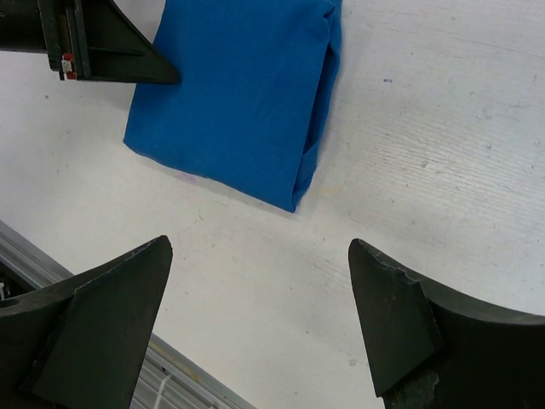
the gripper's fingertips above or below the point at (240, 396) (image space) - above
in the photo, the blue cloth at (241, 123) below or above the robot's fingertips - above
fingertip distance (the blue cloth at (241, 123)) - 18.1 cm
